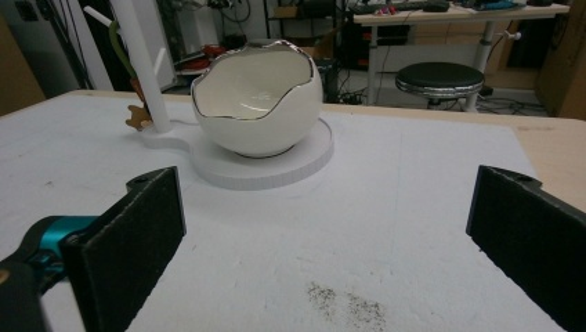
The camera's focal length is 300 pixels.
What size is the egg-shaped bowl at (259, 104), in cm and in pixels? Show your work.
Real span ~ 12.4 cm
Edges: (201, 129), (316, 71)
Apparent span = sqrt((316 - 201)**2 + (129 - 71)**2) = 129 px
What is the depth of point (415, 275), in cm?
20.1
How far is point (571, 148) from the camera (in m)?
0.345
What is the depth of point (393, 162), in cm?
31.9
